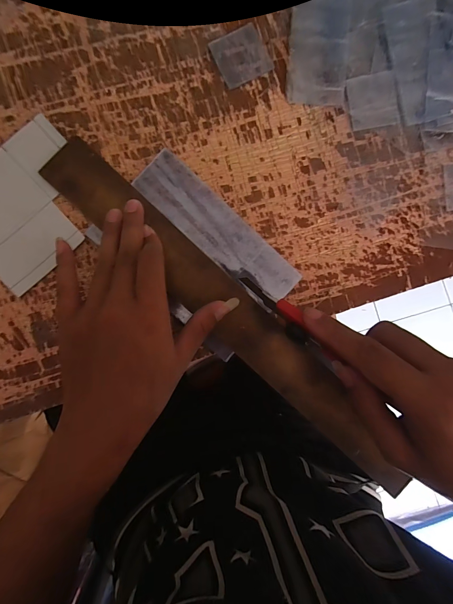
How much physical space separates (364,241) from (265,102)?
0.526 ft

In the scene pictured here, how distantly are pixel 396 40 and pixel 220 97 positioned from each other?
0.567 ft

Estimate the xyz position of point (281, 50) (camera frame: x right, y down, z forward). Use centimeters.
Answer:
(5.1, -23.6, 28.0)

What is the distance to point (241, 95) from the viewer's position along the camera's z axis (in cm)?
27.6

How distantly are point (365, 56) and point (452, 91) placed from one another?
8.7cm

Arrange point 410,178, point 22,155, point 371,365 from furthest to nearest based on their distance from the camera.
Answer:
point 410,178
point 22,155
point 371,365

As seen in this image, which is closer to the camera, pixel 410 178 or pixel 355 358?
pixel 355 358

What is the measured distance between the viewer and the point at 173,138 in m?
0.272

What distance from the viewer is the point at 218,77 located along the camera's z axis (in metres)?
0.274

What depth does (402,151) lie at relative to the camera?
284 mm

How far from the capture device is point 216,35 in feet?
0.906

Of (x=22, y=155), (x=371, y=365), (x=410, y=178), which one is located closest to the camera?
(x=371, y=365)

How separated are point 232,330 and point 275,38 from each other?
276 mm

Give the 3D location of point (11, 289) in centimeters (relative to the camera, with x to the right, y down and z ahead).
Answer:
(-18.8, -1.1, 26.0)

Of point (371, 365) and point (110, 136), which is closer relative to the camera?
point (371, 365)

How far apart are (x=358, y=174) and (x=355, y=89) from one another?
0.079 metres

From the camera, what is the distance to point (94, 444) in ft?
0.673

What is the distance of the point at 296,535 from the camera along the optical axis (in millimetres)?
243

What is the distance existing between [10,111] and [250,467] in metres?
0.425

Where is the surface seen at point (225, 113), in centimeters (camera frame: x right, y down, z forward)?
(-0.1, -17.4, 27.5)

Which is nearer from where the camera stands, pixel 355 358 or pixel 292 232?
pixel 355 358

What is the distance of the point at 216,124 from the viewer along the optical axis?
0.901ft

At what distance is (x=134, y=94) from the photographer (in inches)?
10.69
